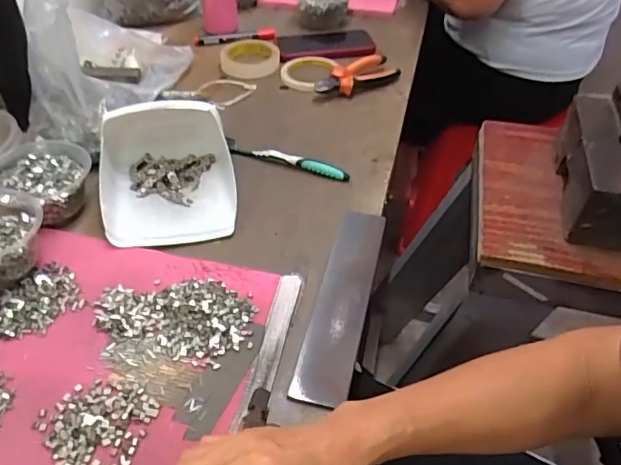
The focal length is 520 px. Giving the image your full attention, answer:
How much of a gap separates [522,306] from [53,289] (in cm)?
54.4

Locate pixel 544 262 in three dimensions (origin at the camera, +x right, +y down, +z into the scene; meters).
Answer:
(0.264, 0.035, 0.621)

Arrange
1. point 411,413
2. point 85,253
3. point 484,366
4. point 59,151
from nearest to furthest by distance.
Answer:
point 411,413
point 484,366
point 85,253
point 59,151

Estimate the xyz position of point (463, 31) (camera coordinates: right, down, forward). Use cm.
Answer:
(32.7, -43.5, 119.4)

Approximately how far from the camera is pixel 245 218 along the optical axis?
0.593 m

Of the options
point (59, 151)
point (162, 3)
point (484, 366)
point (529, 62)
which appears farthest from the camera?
point (529, 62)

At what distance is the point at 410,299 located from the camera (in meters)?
1.153

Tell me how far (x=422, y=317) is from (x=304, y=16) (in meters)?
0.678

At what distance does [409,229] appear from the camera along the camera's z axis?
1482 millimetres

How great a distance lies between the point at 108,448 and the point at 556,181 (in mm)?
637

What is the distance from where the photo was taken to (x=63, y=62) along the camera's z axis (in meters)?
0.612

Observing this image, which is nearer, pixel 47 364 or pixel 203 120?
pixel 47 364

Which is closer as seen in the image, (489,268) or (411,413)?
(411,413)

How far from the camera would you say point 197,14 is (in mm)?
1026

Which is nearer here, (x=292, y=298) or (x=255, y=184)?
(x=292, y=298)

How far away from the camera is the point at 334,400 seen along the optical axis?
0.435 meters

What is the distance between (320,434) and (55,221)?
394 millimetres

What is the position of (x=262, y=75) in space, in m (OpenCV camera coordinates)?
(-0.079, -0.253, 0.848)

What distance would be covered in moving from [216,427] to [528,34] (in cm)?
104.1

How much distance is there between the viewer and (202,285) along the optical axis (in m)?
0.493

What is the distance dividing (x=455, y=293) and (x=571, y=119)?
0.430m

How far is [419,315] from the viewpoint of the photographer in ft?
3.907

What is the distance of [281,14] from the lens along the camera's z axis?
105.2 centimetres
